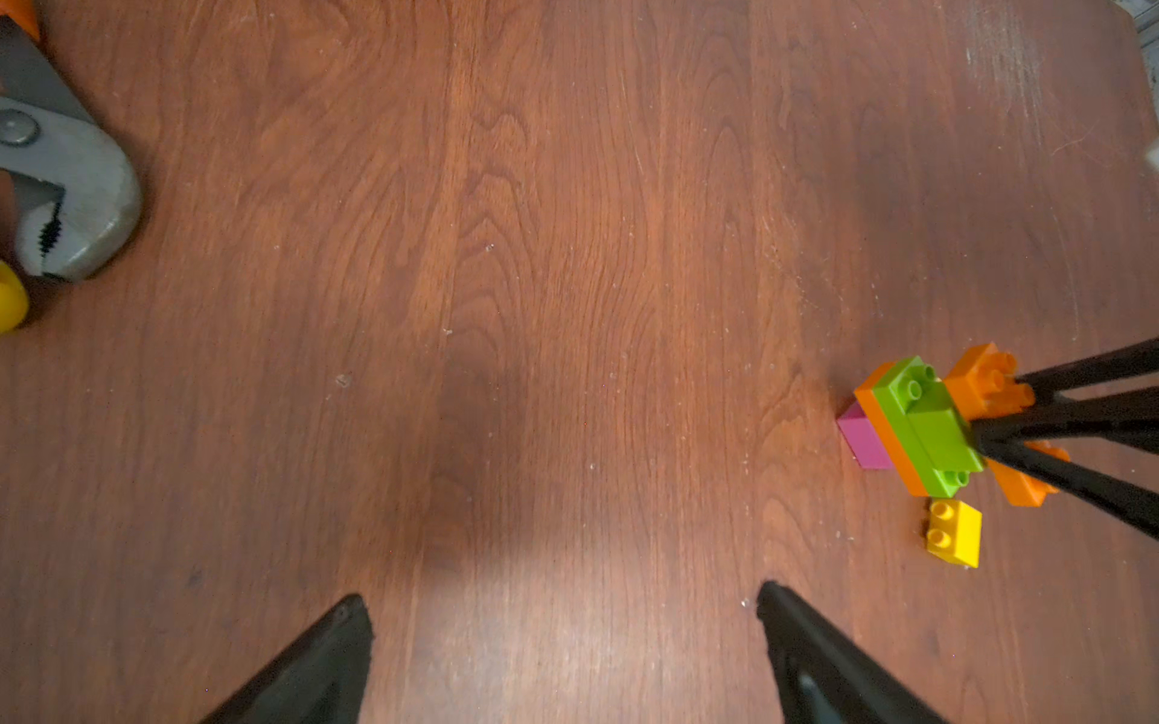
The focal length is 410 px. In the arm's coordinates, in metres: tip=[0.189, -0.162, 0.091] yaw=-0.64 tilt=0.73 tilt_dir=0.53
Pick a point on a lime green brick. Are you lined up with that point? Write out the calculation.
Lime green brick: at (922, 426)
Going straight down, the gripper lands at: (504, 535)
Error right in the image ≈ 0.213 m
Error up in the image ≈ 0.046 m
Image right, in the arm's axes = (cos(yaw), sin(yaw)) = (cos(-0.64), sin(-0.64)) = (0.802, -0.597)
Image up, in the arm's axes = (-sin(yaw), cos(yaw)) = (0.597, 0.802)
Move = error right * image right + error up * image up = 0.213 * (0.802, -0.597) + 0.046 * (0.597, 0.802) = (0.198, -0.090) m
New position = tip + move = (0.189, -0.162) + (0.198, -0.090) = (0.387, -0.252) m
Length of the move = sqrt(0.198^2 + (-0.090)^2) = 0.217 m
Lined up (within 0.02 m)? 0.217 >= 0.02, so no
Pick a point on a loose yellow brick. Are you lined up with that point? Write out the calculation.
Loose yellow brick: at (953, 533)
Going straight down, the gripper lands at: (504, 535)
Error right in the image ≈ 0.264 m
Error up in the image ≈ -0.010 m
Image right, in the arm's axes = (cos(yaw), sin(yaw)) = (cos(-0.64), sin(-0.64)) = (0.802, -0.597)
Image up, in the arm's axes = (-sin(yaw), cos(yaw)) = (0.597, 0.802)
Move = error right * image right + error up * image up = 0.264 * (0.802, -0.597) + (-0.010) * (0.597, 0.802) = (0.206, -0.166) m
New position = tip + move = (0.189, -0.162) + (0.206, -0.166) = (0.395, -0.328) m
Length of the move = sqrt(0.206^2 + (-0.166)^2) = 0.265 m
Lined up (within 0.02 m)? 0.265 >= 0.02, so no
